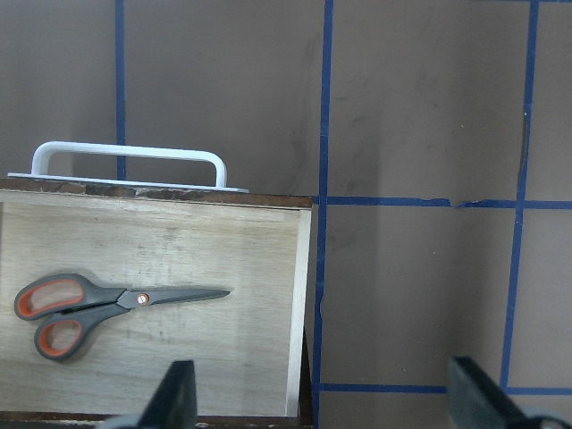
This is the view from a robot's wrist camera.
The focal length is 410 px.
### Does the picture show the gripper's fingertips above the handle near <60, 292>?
no

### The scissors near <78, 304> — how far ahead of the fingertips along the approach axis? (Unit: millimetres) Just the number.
224

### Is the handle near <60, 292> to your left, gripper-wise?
yes

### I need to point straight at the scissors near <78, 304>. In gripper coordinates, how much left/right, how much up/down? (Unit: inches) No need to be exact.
left: 8 and down: 2

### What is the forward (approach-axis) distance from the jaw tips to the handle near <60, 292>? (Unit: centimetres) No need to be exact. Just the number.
23

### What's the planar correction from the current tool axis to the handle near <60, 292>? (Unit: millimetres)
left: 228 and down: 37

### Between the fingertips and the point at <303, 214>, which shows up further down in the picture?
the fingertips

